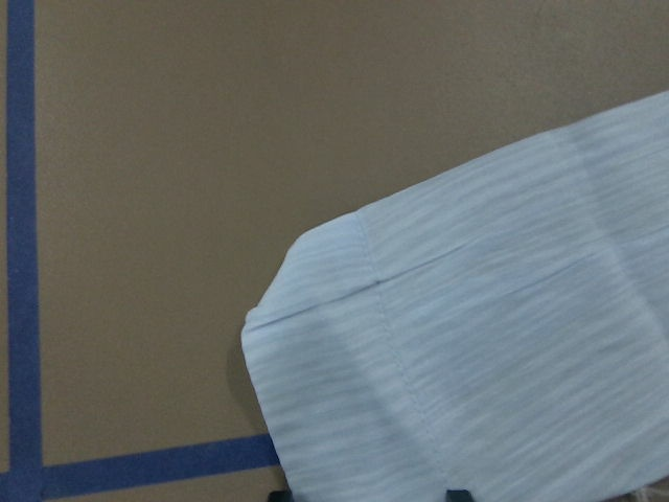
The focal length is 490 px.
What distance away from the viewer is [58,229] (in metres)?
0.167

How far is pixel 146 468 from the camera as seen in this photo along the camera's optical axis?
0.153 m

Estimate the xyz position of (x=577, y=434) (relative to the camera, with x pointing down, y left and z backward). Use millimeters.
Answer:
(59, -79, -159)

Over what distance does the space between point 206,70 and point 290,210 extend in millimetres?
63

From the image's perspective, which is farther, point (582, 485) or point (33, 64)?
point (33, 64)

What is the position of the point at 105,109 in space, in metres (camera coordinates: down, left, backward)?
(-0.053, 0.084, -0.177)

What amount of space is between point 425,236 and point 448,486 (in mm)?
81

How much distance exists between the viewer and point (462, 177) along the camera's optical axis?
0.581 ft

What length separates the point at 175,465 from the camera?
6.03 inches

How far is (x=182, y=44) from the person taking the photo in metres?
0.184

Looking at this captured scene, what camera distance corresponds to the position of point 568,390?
0.162 meters

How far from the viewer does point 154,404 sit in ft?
0.514

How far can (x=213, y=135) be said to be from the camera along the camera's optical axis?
17.7 centimetres

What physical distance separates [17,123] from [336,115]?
0.377 feet

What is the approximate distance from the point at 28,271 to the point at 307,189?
0.098 m

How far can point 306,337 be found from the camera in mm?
160

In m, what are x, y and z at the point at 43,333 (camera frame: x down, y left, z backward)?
(0.026, 0.096, -0.159)

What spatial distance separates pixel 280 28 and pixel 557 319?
0.486 feet

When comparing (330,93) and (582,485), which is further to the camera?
(330,93)

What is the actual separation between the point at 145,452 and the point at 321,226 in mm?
92
